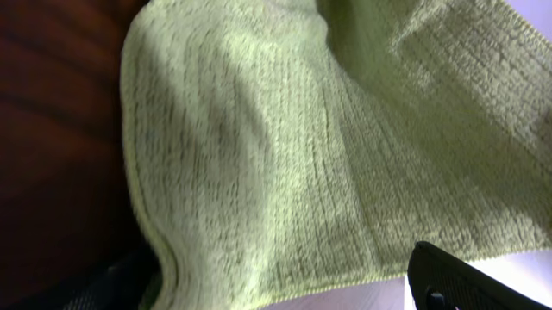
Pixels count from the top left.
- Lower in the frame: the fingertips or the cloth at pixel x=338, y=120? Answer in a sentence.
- In the frame, the fingertips appear lower than the cloth at pixel x=338, y=120.
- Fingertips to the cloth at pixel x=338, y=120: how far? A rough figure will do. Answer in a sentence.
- From the end effector fingertips to the cloth it is 10 cm.
